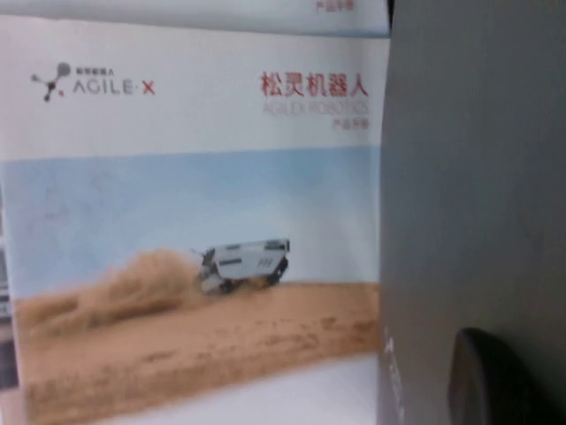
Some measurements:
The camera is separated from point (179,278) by 0.280 metres.
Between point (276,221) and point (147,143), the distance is 0.082 metres.
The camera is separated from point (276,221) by 0.299 metres.
